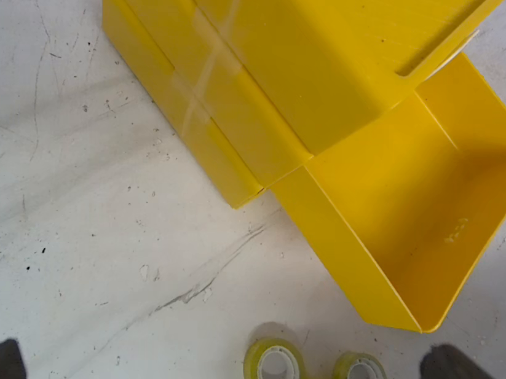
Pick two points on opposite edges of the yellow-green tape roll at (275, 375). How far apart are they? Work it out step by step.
Actual size: about 5.0 cm
Opposite edges: (244, 373), (304, 373)
Size in pixels = 304 - 244 = 60 px
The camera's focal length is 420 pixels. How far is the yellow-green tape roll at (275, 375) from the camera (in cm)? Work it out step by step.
Distance from the camera = focal length * actual size / size in pixels = 420 * 5.0 / 60 = 35.0 cm
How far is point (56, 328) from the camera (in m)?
0.308
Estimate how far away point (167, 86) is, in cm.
34.0
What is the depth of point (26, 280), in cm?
31.2
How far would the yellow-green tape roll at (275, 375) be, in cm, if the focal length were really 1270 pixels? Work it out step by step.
Distance from the camera = focal length * actual size / size in pixels = 1270 * 5.0 / 60 = 105.8 cm
